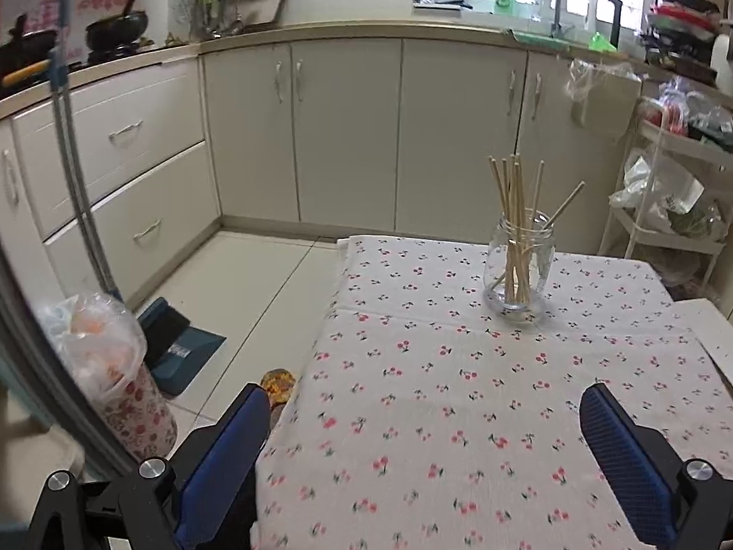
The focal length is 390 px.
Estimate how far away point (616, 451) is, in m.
0.086
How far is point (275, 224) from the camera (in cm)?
145.6
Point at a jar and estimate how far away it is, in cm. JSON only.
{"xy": [517, 263], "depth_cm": 46.3}
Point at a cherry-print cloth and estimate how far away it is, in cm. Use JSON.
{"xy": [427, 472], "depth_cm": 30.7}
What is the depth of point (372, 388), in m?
0.384
